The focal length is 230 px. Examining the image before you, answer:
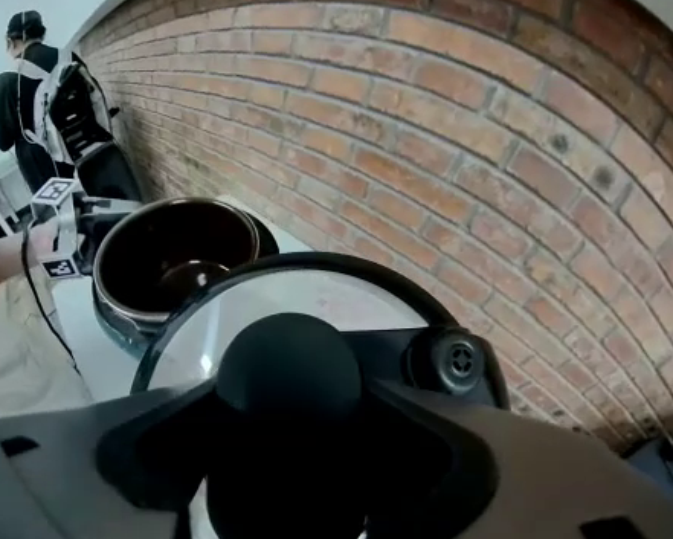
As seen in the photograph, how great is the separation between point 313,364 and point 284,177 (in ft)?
1.734

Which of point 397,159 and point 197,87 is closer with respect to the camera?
point 397,159

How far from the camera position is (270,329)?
0.095 meters

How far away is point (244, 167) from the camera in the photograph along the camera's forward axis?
1.916ft

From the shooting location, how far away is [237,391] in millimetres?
81

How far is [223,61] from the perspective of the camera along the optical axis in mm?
413

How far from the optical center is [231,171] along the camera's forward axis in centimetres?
62.5

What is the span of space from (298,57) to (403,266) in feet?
1.555

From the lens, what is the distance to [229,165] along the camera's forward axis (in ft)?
2.009

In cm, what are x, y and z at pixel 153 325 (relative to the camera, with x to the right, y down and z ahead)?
(-18.4, 6.0, 18.6)

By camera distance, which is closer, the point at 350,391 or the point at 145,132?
the point at 350,391

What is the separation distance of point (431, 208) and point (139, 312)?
0.459 metres

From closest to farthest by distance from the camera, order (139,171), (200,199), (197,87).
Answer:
(200,199)
(197,87)
(139,171)

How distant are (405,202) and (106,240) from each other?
0.488 meters

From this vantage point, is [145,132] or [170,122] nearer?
[170,122]

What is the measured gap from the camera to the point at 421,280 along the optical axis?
493mm

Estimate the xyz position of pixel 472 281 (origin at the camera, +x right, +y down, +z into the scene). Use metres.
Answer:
(0.267, 0.024, 0.435)

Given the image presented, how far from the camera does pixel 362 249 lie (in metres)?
0.534

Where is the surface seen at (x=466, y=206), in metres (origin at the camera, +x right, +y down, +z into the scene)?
(0.221, -0.103, 0.372)

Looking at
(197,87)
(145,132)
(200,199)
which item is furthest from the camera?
(145,132)

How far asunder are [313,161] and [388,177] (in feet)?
0.550

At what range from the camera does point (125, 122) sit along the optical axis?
2.832 ft
